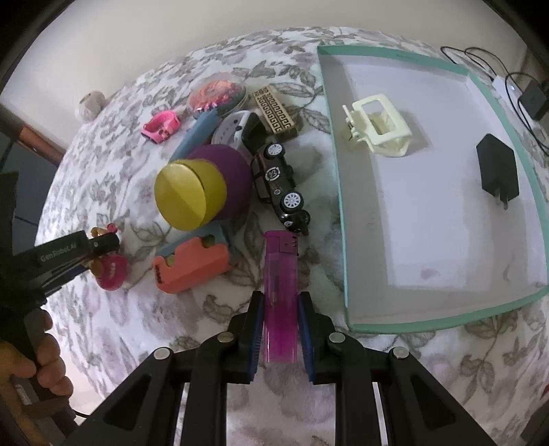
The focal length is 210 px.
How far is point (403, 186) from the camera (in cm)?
13.8
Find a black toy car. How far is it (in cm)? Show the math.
Position in the image: (273, 175)
Edge pixels: (260, 199), (295, 187)
Apparent size = √((295 − 260)² + (199 − 187)²) = 37 px
Physical size ≈ 2.4 cm
Depth = focal length × physical size / apparent size = 210 × 2.4 / 37 = 13.6 cm
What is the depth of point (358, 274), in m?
0.132
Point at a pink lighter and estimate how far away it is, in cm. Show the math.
Position in the image: (281, 253)
Edge pixels: (265, 296), (296, 296)
Apparent size = 296 − 265 = 31 px
Physical size ≈ 1.8 cm
Depth = focal length × physical size / apparent size = 210 × 1.8 / 31 = 12.2 cm
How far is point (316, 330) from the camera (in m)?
0.084
